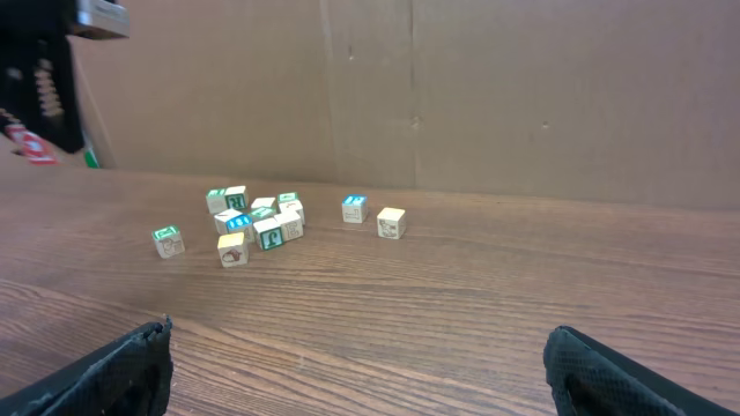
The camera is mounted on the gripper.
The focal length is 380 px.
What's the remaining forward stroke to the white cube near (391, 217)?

Still 37.0 cm.

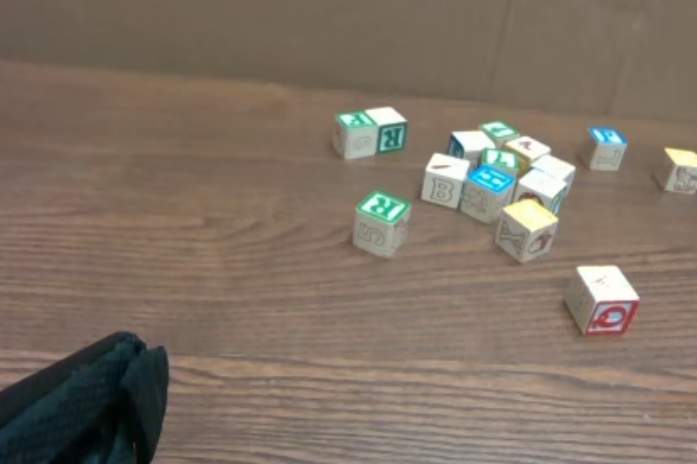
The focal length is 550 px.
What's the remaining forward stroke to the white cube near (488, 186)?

Still 29.8 cm.

